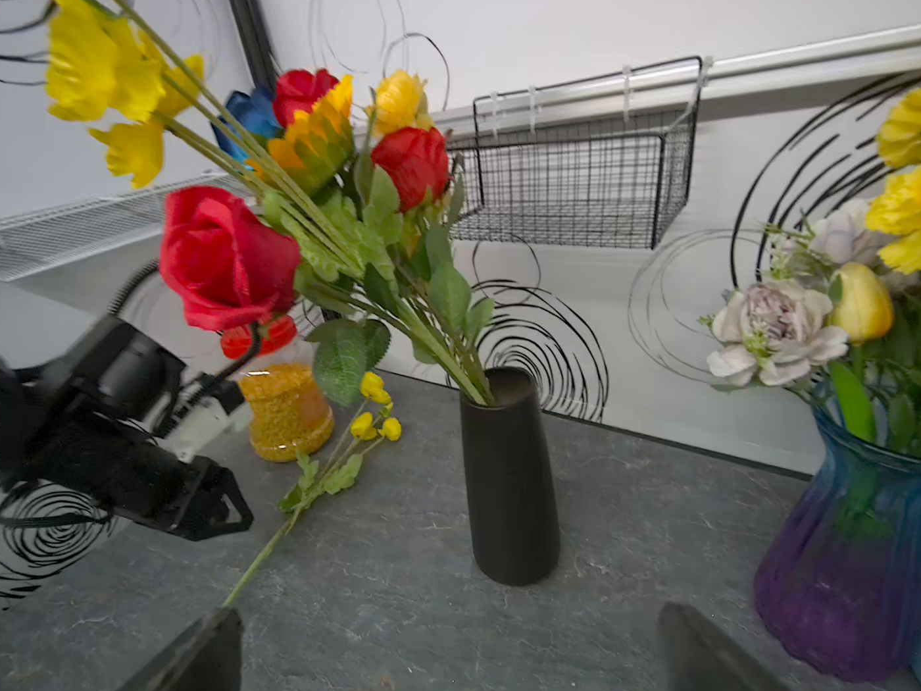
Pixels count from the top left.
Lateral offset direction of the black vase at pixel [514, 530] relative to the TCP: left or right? right
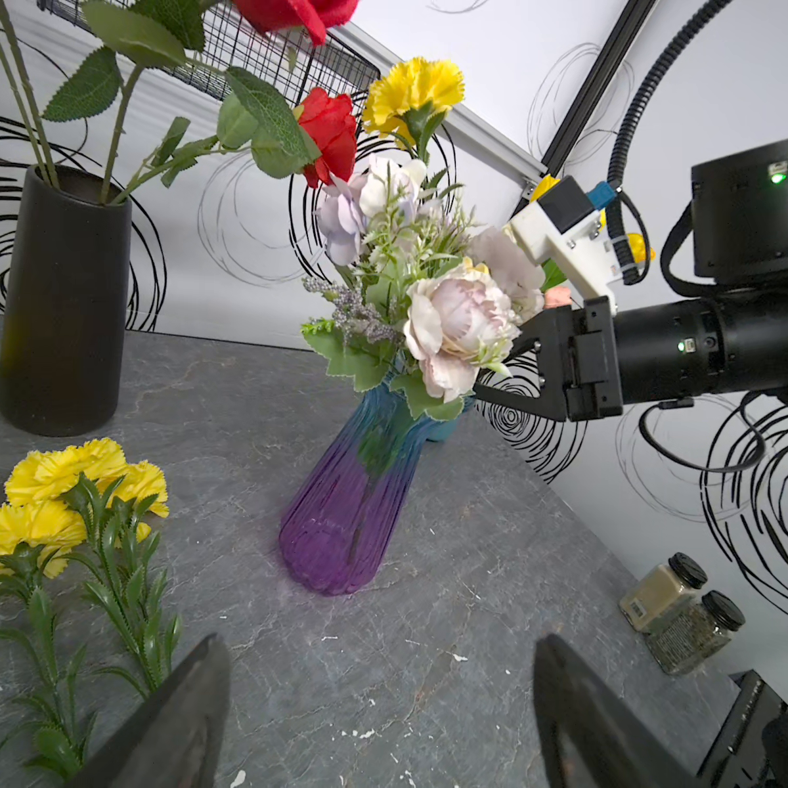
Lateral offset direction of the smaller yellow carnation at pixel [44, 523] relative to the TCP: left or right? left
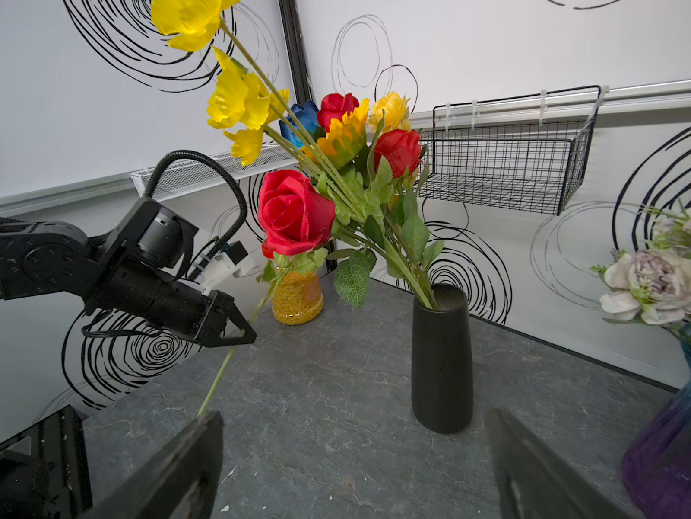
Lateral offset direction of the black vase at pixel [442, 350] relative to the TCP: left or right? right
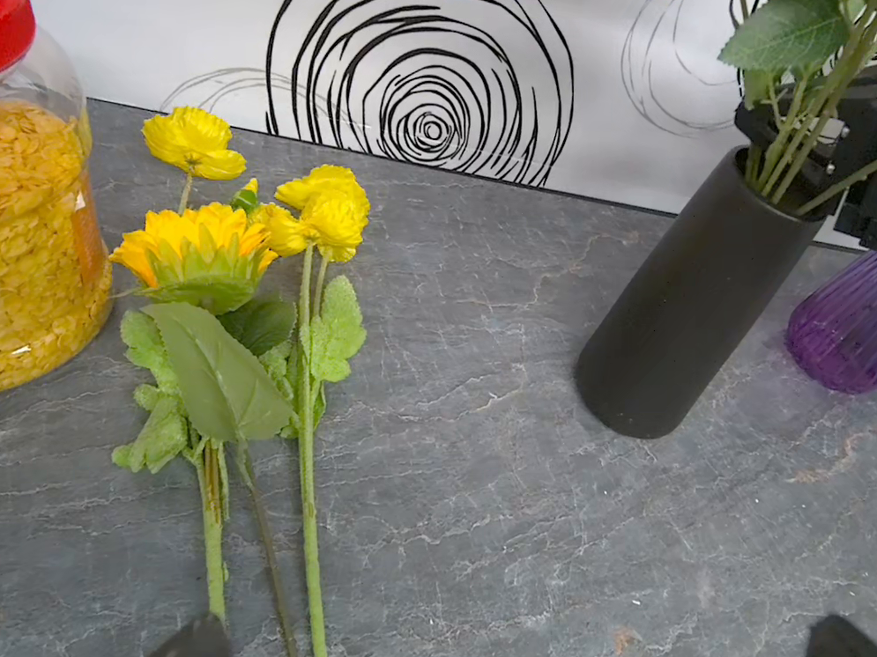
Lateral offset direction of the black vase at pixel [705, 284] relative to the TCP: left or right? right
